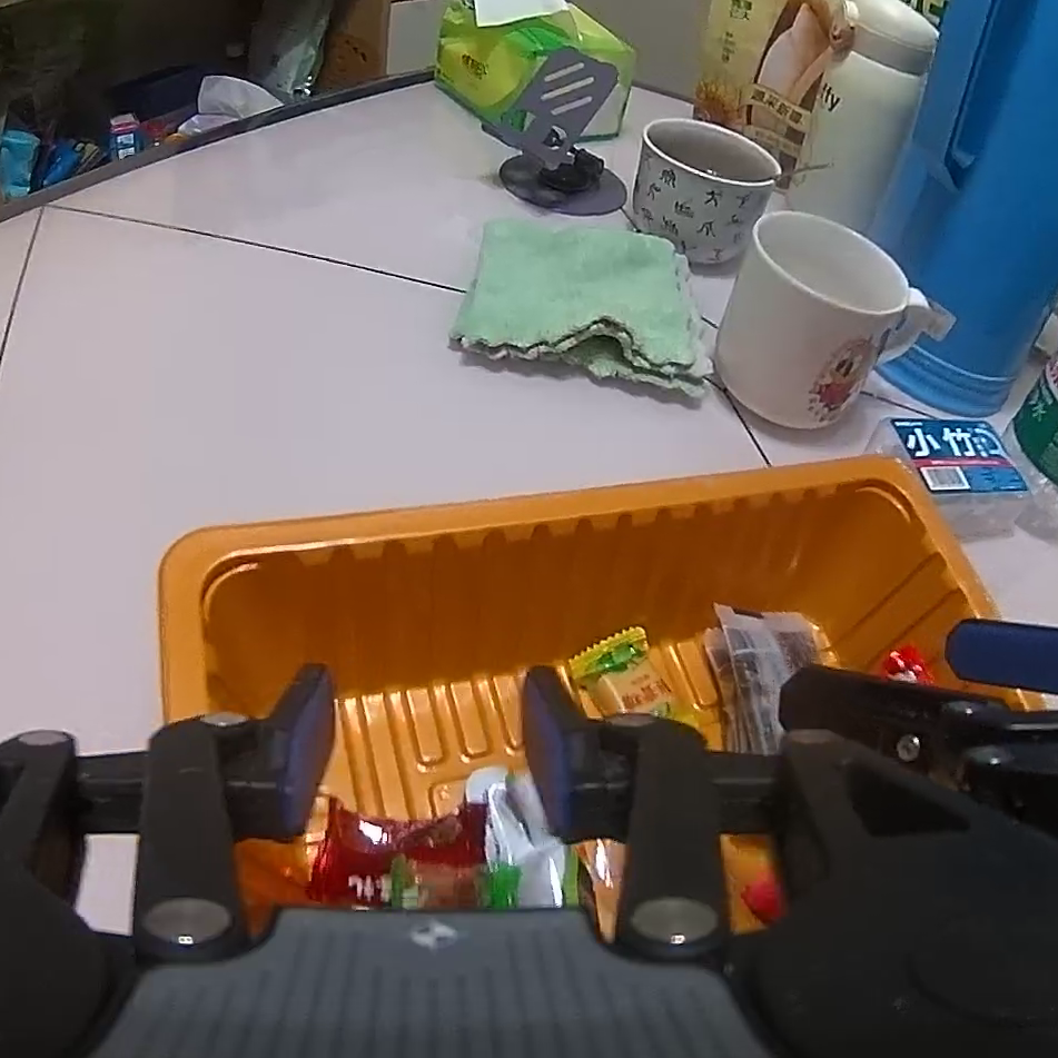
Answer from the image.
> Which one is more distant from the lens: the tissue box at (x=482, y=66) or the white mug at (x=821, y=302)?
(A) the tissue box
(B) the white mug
A
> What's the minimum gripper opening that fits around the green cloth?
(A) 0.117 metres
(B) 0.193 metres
A
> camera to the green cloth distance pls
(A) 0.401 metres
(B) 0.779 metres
A
